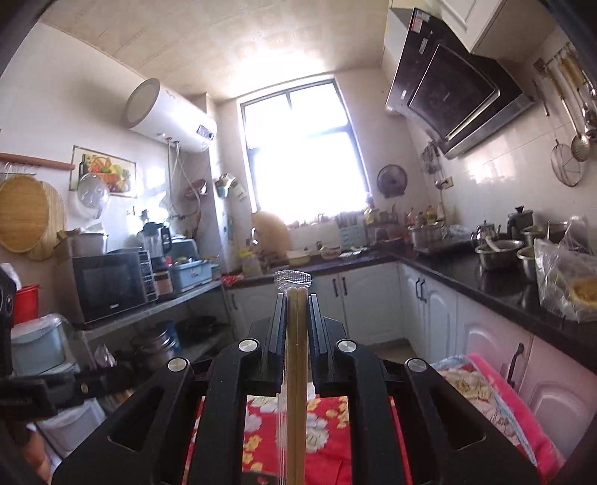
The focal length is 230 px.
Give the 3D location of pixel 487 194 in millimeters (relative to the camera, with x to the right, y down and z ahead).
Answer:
(1086, -292, 947)

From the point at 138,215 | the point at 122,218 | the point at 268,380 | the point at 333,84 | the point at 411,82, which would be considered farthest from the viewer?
the point at 333,84

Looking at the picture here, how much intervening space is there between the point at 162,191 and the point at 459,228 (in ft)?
7.261

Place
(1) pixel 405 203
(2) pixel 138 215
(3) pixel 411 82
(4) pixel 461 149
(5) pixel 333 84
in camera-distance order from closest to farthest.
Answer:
(3) pixel 411 82 → (4) pixel 461 149 → (2) pixel 138 215 → (1) pixel 405 203 → (5) pixel 333 84

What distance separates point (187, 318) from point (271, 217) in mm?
1181

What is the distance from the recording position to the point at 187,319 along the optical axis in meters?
1.524

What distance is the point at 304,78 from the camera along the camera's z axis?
2.041 meters

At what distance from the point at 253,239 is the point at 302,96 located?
170.9cm

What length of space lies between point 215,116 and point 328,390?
2699mm

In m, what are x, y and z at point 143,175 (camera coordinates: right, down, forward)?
(-1.155, -0.523, 1.387)

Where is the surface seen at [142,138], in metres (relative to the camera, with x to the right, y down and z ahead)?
(-1.216, -0.845, 1.360)

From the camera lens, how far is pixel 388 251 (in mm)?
1575

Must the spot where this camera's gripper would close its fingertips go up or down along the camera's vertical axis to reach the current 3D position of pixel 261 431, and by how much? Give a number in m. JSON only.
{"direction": "down", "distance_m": 0.348}

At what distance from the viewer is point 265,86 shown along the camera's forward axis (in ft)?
6.890

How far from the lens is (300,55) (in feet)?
5.401

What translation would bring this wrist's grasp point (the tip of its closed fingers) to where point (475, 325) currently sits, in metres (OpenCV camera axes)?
(0.528, 0.200, 0.365)

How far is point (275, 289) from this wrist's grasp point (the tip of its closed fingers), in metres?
1.485

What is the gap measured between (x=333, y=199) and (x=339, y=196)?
0.208 ft

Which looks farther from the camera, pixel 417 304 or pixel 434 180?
pixel 434 180

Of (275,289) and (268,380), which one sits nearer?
(268,380)

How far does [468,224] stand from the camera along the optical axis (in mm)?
1230

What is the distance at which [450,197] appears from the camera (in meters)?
1.413

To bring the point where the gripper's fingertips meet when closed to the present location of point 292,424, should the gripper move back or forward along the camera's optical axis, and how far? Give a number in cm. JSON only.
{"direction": "back", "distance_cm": 3.5}

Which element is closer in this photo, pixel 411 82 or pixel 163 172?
pixel 411 82

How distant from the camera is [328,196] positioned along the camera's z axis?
6.915 ft

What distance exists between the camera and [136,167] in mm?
1319

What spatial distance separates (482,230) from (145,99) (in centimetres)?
205.5
